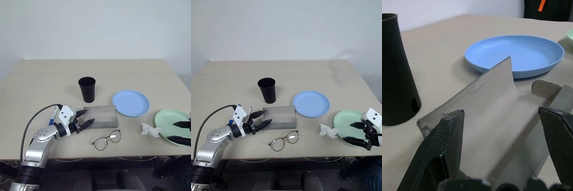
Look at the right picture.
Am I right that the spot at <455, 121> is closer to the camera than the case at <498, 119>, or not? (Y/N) Y
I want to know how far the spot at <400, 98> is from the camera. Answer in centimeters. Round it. around 18 centimeters
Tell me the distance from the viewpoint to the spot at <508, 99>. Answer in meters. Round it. around 0.21 meters
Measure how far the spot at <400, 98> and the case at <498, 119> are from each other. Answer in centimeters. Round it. around 12 centimeters
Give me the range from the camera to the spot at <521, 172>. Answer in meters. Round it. around 0.11 meters
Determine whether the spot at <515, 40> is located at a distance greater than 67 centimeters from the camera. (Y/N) N
